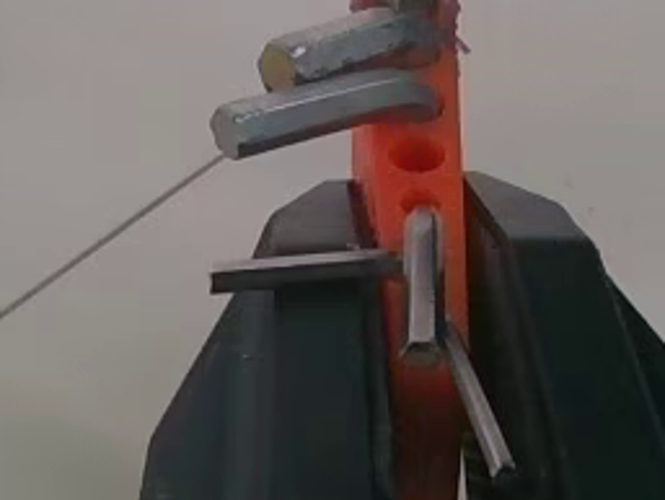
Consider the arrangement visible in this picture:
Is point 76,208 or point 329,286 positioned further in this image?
point 76,208

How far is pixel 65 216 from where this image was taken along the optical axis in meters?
0.31

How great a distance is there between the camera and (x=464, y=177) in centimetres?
9.1

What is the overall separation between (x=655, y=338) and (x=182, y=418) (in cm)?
3.3

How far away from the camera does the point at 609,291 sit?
7.5cm

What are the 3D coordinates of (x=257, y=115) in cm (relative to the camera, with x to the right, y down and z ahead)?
(-0.6, -1.0, 7.8)

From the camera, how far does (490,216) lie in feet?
0.28

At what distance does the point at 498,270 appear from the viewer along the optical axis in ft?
0.26

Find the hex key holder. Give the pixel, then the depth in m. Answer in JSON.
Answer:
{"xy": [404, 154], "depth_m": 0.087}

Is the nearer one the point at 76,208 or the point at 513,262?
the point at 513,262

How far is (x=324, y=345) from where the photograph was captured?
0.07 metres

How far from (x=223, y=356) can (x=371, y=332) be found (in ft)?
0.03

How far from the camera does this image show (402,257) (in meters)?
0.08

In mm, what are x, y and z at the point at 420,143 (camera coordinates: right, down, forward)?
(7, -9, 86)

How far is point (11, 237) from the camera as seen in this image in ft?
0.99
